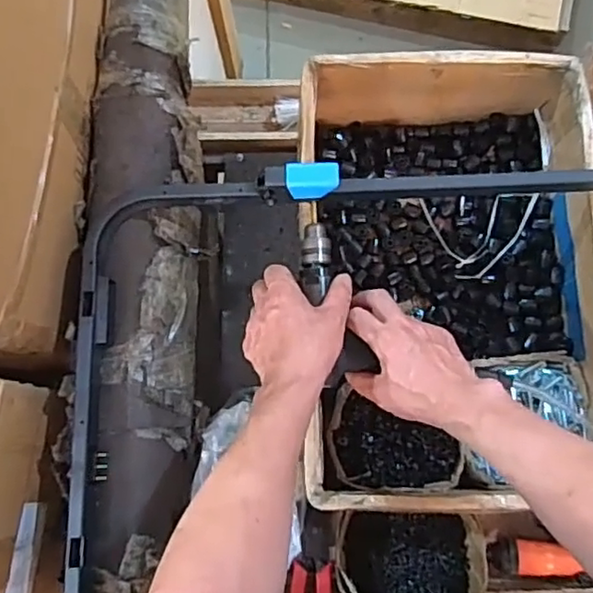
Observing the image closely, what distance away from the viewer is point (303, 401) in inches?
21.79

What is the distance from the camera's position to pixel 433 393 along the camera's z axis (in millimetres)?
570

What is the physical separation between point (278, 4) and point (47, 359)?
4.603 ft

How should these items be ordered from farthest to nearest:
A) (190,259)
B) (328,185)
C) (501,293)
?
(501,293), (190,259), (328,185)

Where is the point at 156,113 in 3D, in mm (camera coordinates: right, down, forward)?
(-162, -215, 732)

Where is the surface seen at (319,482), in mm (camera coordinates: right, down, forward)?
(26, 187, 635)

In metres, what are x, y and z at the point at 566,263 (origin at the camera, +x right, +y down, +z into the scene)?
(0.351, -0.044, 0.790)

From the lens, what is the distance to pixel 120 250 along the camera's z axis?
697 mm

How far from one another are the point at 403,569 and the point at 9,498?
457 millimetres

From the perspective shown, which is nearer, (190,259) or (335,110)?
(190,259)

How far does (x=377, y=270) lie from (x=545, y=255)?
22.3 centimetres

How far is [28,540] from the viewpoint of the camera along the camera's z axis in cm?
67.2

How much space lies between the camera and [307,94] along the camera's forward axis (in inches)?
28.94

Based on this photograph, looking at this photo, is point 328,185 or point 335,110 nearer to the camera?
point 328,185

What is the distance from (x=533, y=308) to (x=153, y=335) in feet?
1.577

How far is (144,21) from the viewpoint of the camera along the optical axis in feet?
2.486

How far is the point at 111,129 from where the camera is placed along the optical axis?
28.58 inches

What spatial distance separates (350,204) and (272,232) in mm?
122

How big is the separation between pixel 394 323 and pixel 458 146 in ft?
1.217

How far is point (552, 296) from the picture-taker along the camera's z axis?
2.624 ft

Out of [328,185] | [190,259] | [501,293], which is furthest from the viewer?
[501,293]

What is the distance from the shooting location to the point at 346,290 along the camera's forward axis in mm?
637
